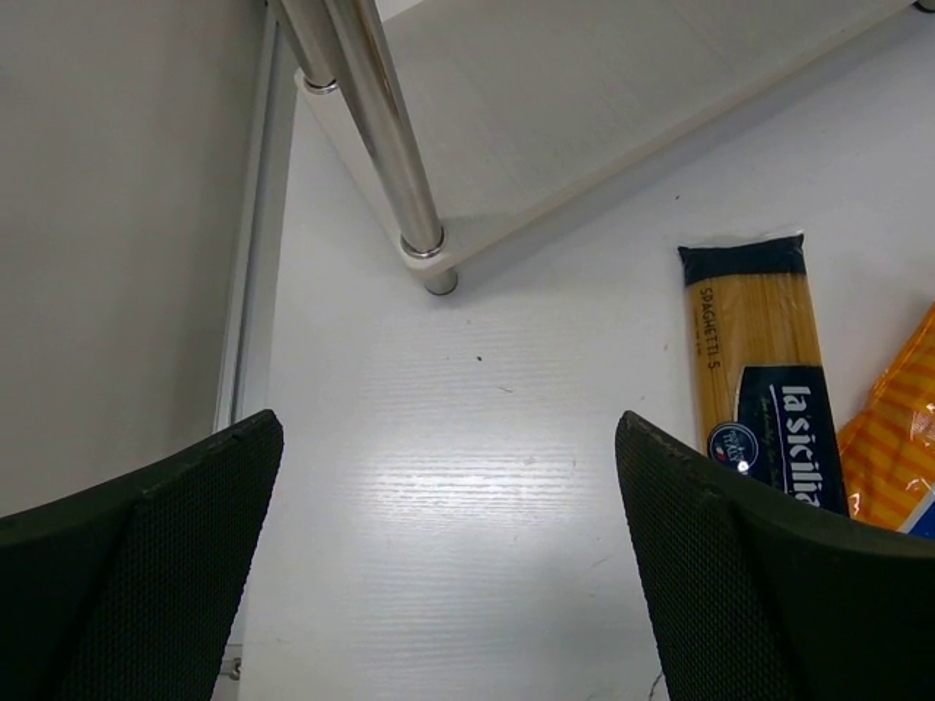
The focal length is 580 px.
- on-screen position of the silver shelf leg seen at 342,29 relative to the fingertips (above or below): Above.
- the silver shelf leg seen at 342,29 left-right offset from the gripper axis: Left by 1.6 inches.
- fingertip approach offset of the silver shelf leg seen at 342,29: 5.4 inches.
